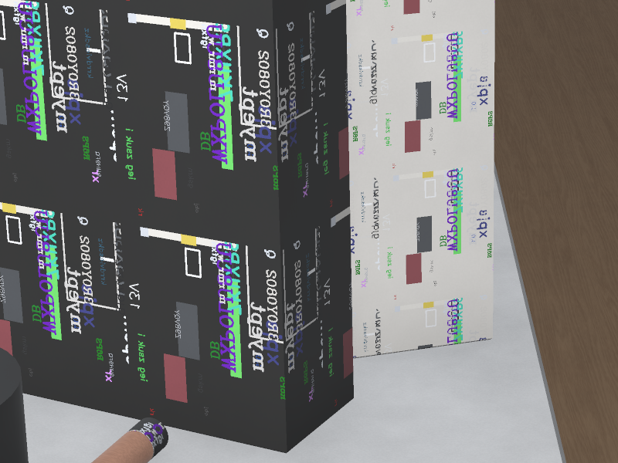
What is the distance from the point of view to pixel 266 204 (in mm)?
774

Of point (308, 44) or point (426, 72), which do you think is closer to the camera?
point (308, 44)

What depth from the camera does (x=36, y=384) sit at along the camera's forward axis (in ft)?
2.827

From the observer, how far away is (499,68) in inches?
181.55

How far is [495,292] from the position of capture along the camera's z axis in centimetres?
96.0

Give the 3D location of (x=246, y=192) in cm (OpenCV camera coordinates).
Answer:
(-2.4, -1.5, 77.7)

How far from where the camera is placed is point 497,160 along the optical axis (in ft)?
13.141

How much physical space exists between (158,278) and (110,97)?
74 mm

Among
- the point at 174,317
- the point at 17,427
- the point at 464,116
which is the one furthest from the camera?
the point at 464,116

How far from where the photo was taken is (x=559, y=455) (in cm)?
80.1

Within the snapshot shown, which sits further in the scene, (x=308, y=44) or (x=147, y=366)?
(x=147, y=366)

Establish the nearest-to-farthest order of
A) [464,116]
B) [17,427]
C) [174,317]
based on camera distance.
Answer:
[17,427]
[174,317]
[464,116]

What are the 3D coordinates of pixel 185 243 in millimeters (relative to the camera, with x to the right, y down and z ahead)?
(-48, 5, 799)

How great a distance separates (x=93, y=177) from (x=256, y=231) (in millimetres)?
75

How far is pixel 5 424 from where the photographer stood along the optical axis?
75.0 centimetres

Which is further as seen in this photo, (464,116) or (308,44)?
(464,116)

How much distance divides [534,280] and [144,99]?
2.666m

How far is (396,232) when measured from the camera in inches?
34.55

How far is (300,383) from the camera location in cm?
80.9

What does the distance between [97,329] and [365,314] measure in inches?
4.80

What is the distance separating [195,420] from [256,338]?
51 millimetres

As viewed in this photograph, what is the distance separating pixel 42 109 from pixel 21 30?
32 mm

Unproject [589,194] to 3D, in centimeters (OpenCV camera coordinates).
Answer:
(51.9, -6.9, 380.7)
